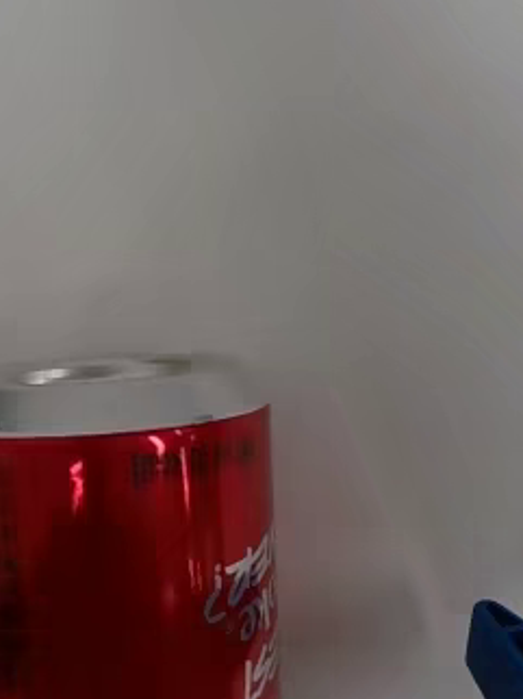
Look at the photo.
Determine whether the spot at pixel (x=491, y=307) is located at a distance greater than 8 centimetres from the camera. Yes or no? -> Yes
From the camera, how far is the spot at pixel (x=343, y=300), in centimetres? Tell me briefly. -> 14.7 centimetres, roughly.
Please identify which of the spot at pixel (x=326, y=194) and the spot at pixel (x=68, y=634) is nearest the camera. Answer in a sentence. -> The spot at pixel (x=68, y=634) is closer to the camera.
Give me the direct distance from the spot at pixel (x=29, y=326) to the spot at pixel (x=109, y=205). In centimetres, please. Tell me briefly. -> Somewhere around 2.6 centimetres.
